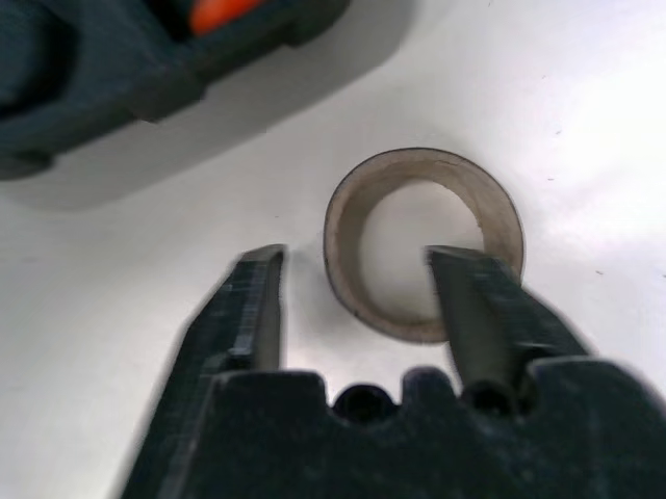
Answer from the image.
Does the point at <184, 342> lie beyond 120 mm of the camera? Answer: nope
Is the point at <247, 286> nearer to the camera than the point at <477, 34>, or the other way round? Answer: point at <247, 286>
the depth at the point at <619, 239> (mm)? Just the number. Answer: 119
How far off is the point at <117, 403> from whoever took this picture (mm)? Just the number. Answer: 113
Where along the depth axis is the point at <116, 330>, counting from the camera (mm)? Just the number. Answer: 113
Give me the depth of the point at <95, 443>. Give it in mm. Just the number. Answer: 112
